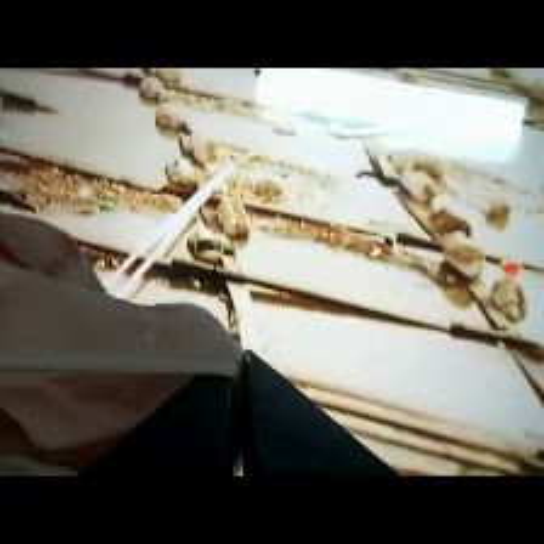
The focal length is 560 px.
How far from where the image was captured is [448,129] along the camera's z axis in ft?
1.531

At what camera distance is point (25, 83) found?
49.6 centimetres
